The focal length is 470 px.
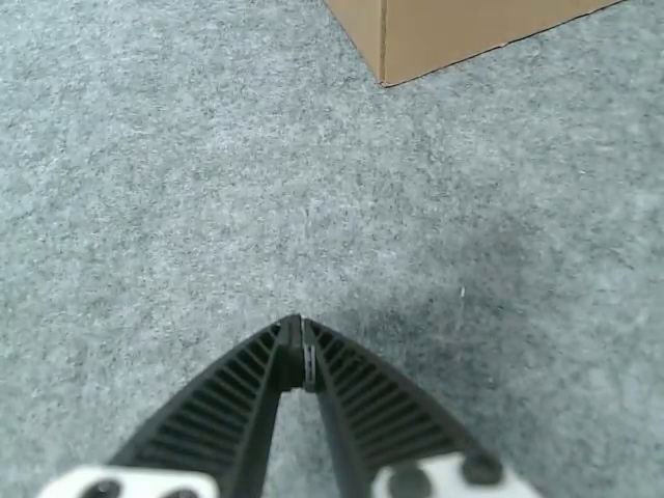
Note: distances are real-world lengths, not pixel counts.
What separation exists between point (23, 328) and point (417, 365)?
0.515 feet

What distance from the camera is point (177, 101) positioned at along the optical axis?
239 millimetres

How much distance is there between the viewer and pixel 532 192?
0.200 metres

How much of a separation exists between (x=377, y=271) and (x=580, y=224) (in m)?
0.085

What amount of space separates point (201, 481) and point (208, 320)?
0.116 metres

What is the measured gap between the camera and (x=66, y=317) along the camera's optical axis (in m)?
0.190

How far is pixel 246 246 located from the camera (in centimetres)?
19.9

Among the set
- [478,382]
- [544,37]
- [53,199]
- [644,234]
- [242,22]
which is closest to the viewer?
[478,382]

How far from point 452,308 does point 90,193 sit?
0.552 feet

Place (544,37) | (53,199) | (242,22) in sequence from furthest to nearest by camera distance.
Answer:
(242,22)
(544,37)
(53,199)

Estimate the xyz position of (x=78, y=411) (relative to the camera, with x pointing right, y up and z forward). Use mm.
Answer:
(-93, -60, 173)

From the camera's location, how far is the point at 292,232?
200mm

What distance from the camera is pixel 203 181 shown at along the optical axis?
215 millimetres

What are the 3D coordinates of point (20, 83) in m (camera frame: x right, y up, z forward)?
(-0.168, 0.090, 0.254)

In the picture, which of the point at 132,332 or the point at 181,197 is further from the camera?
the point at 181,197

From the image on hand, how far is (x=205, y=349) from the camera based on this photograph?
0.180 metres

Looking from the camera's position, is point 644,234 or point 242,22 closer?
point 644,234

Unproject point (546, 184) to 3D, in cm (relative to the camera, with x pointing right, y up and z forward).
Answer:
(9.3, 2.8, 20.2)

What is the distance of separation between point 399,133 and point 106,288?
146mm

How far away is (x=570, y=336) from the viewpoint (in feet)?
0.566

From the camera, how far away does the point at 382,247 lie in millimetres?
194

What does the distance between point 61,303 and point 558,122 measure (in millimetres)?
231

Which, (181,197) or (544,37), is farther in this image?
(544,37)
